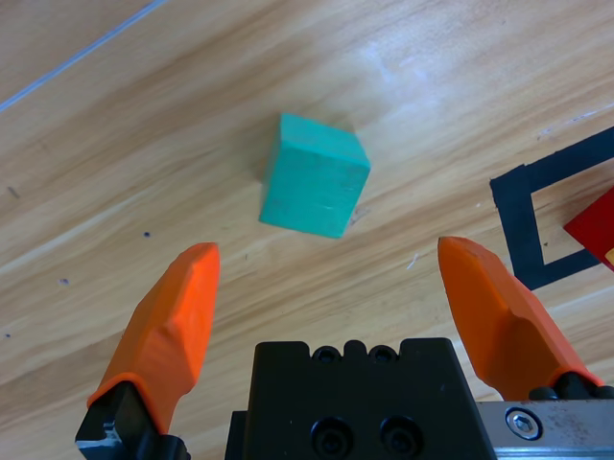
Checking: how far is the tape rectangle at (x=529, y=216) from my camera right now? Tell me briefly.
Around 22.9 cm.
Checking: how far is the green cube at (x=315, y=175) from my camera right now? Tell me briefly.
Around 16.1 cm.
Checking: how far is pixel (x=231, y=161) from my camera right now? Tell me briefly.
Around 19.8 cm.
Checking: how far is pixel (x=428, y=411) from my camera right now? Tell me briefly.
Around 6.4 cm.
